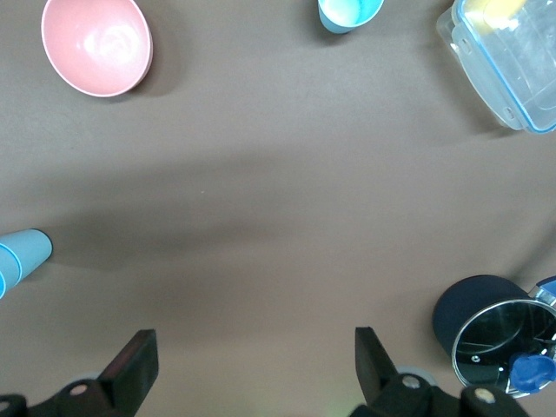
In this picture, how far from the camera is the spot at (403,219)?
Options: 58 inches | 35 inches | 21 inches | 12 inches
21 inches

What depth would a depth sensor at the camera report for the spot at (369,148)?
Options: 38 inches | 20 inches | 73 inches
20 inches

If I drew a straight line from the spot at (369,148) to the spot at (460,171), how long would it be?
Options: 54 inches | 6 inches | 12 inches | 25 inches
6 inches

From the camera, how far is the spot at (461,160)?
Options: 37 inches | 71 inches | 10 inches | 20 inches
20 inches

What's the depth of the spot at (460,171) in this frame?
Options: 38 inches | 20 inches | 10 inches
20 inches

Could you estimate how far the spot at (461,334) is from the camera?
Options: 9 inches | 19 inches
19 inches

